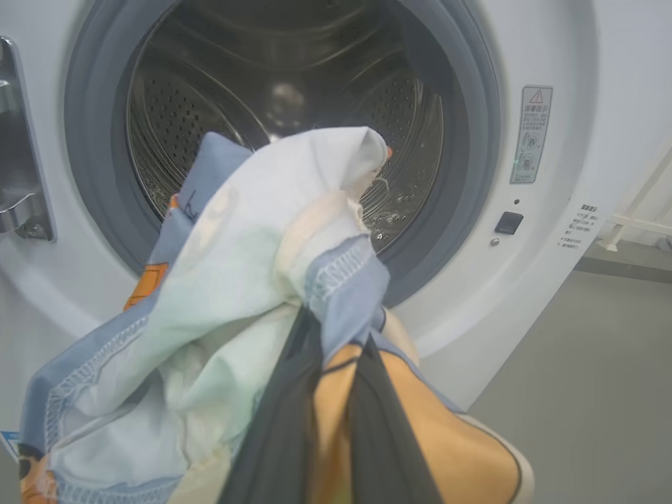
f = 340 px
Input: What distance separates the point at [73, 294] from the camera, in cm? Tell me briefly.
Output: From the viewpoint of this photo, the point at [73, 294] is 28.8 centimeters away.
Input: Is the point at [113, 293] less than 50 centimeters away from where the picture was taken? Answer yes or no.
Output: yes
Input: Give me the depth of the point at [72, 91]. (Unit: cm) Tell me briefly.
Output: The z-distance from the camera to the point at [72, 91] is 20.1 centimeters.
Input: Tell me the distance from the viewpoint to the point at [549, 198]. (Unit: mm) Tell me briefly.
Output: The range from the camera to the point at [549, 198] is 312 millimeters.
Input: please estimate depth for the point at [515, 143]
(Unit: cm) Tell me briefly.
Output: In this image, the depth of the point at [515, 143] is roughly 28.0 centimeters.
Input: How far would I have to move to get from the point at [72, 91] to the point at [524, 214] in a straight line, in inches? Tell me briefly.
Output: The distance from the point at [72, 91] to the point at [524, 214] is 14.2 inches.
